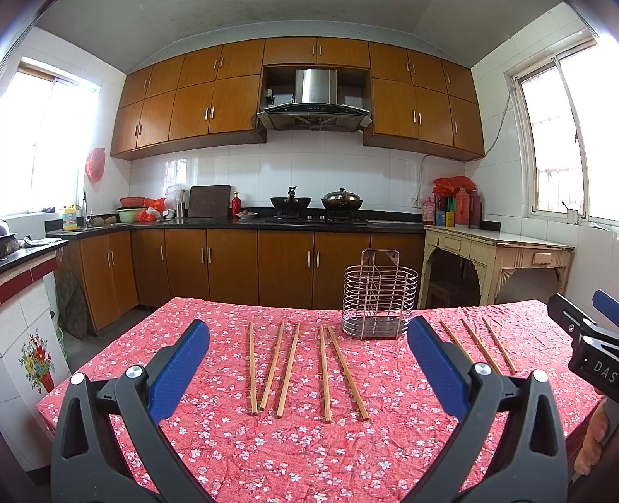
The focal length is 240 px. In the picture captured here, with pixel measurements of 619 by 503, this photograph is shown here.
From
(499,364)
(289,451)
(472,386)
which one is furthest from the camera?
(499,364)

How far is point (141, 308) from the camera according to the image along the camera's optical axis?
1685 millimetres

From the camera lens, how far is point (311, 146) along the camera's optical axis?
78.96 inches

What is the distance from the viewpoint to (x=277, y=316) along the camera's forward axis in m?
0.537

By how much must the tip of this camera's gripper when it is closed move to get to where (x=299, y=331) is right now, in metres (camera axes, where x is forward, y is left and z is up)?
(0.342, 0.019, -0.130)

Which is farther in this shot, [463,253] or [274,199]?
[274,199]

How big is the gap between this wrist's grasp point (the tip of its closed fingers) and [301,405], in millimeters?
217

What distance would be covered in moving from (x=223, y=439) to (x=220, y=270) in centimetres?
151.5

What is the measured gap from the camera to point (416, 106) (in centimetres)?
156.8

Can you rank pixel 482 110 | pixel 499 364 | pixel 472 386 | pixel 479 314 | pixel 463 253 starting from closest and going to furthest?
pixel 472 386 < pixel 499 364 < pixel 479 314 < pixel 463 253 < pixel 482 110

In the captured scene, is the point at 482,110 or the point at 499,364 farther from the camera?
the point at 482,110

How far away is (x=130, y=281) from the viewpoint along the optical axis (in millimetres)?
1575

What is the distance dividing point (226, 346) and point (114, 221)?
231.8 centimetres

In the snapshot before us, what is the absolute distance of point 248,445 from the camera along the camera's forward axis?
193 millimetres

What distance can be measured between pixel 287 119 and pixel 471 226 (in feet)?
5.921

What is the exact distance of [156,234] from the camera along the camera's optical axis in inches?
61.82

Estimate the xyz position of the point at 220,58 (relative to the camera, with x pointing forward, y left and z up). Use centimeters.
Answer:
(149.2, 78.3, 171.7)

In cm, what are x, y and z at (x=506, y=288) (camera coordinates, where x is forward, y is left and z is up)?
(140.8, -158.8, -29.9)

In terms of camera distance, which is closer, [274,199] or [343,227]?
[343,227]

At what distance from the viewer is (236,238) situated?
1.570 meters

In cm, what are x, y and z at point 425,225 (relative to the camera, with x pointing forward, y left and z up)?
(154.3, -82.3, 18.2)

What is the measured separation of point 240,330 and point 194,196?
195.0 cm

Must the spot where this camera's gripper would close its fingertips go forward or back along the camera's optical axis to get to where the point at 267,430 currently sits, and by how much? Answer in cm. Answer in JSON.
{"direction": "forward", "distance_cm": 8.8}

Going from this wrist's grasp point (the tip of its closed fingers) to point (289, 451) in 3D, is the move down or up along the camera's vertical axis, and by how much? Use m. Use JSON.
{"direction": "down", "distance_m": 0.182}

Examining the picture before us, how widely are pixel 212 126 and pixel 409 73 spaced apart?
1.742 m

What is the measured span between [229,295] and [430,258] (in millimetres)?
1435

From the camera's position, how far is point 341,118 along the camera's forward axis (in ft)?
5.496
